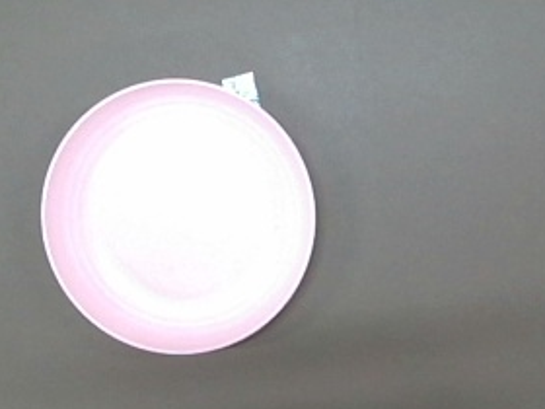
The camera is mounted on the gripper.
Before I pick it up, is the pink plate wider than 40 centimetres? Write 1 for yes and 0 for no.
0
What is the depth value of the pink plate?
Somewhere near 55.0 centimetres.
